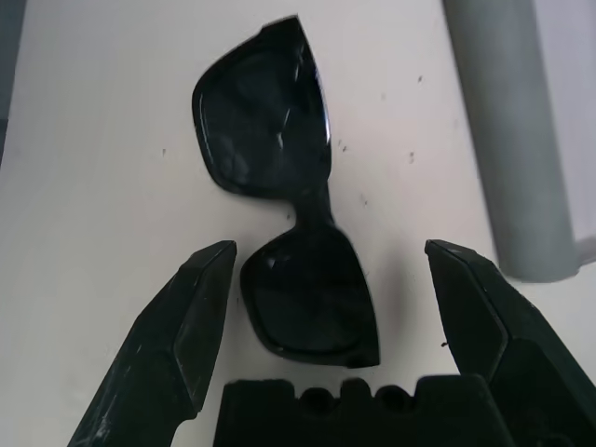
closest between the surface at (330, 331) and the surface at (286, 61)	The surface at (286, 61).
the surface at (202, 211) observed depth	162 millimetres.
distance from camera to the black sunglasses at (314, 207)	156 millimetres.
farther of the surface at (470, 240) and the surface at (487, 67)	The surface at (470, 240).
